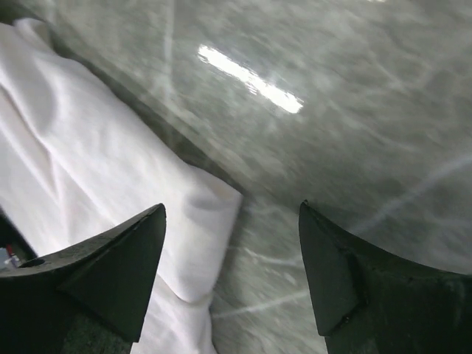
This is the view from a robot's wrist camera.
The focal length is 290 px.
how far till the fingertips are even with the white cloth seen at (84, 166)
4.1 centimetres from the fingertips.

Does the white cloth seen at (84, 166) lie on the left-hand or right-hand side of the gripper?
Going by the photo, left.

